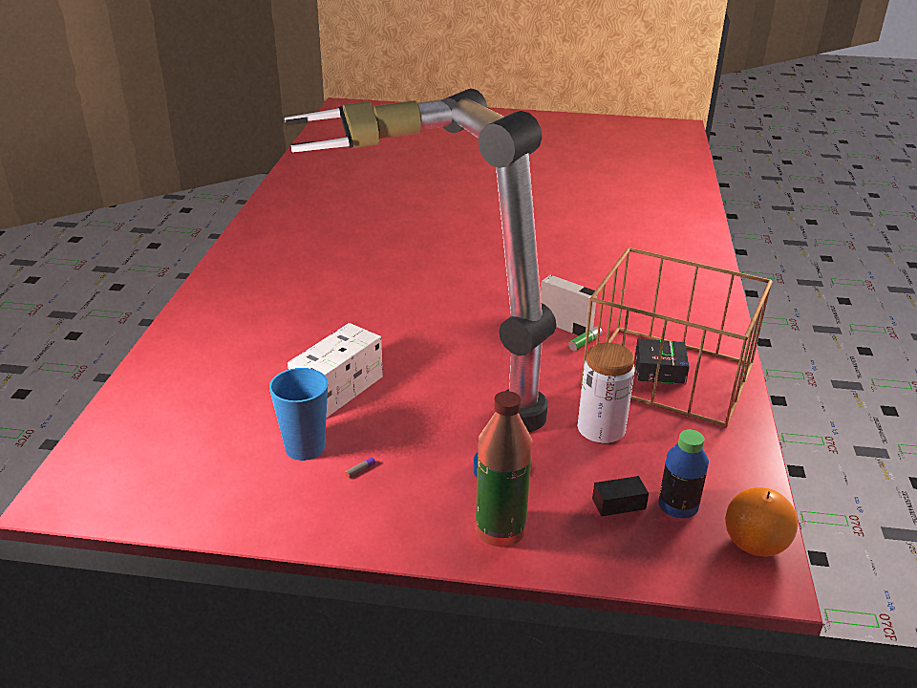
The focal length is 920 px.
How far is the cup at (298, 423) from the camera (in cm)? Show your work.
True size ≈ 12.5 cm
Edges: (298, 368), (298, 460)
Apparent size = 460 - 368 = 92 px
Distance from the camera = focal length × true size / apparent size = 920 × 12.5 / 92 = 125.0 cm
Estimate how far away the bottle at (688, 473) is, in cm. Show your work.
True size ≈ 5.1 cm
Edges: (663, 469), (705, 477)
Apparent size = √((705 - 663)² + (477 - 469)²) = 43 px
Distance from the camera = focal length × true size / apparent size = 920 × 5.1 / 43 = 109.1 cm
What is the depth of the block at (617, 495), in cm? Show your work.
True size ≈ 6.9 cm
Edges: (593, 500), (647, 491)
Apparent size = √((647 - 593)² + (500 - 491)²) = 55 px
Distance from the camera = focal length × true size / apparent size = 920 × 6.9 / 55 = 115.4 cm
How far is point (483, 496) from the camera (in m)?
1.095
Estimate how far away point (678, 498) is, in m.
1.156
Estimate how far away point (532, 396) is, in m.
1.294
